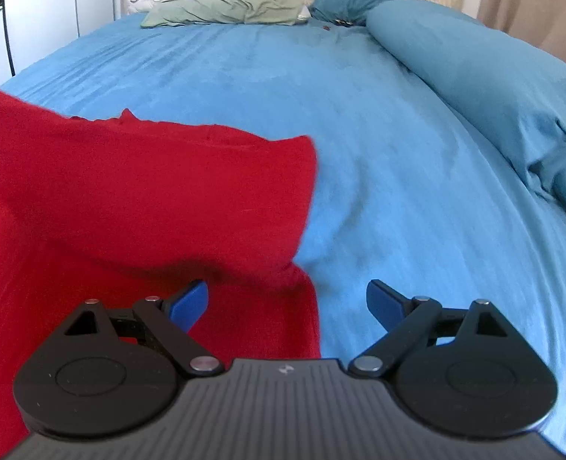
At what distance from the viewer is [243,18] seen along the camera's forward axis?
76.9cm

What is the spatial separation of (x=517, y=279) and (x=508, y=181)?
173 mm

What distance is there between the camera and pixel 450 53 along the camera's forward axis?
1.278 ft

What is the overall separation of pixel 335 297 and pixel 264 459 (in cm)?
13.6

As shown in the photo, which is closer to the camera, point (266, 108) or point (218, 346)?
point (218, 346)

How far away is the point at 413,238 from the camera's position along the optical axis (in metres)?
0.206

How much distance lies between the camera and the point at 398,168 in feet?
0.909

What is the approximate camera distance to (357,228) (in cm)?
20.9

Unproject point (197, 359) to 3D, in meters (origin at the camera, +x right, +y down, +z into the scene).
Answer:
(-0.021, 0.032, 0.062)

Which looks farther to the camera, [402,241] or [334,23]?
[334,23]

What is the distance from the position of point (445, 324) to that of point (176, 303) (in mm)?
99

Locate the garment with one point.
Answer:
[132, 197]

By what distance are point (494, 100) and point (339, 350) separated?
413 millimetres

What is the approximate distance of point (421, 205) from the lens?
23.6 centimetres

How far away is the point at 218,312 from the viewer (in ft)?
0.467

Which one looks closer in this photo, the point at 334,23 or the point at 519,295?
the point at 519,295

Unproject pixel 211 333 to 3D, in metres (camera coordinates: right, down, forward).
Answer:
(-0.037, 0.054, 0.135)

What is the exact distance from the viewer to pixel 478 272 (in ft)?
0.612
